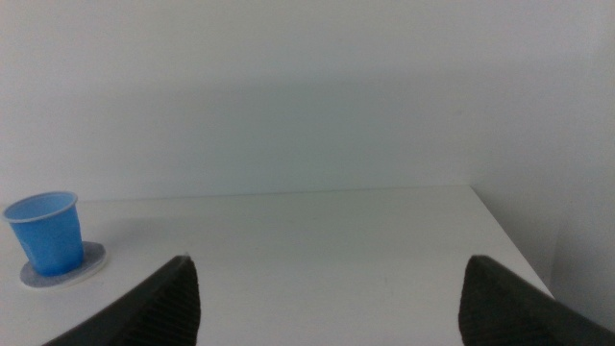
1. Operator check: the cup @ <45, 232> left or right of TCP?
left
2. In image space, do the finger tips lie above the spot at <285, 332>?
yes
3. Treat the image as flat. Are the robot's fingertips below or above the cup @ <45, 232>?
below
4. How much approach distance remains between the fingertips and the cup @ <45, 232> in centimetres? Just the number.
30.7
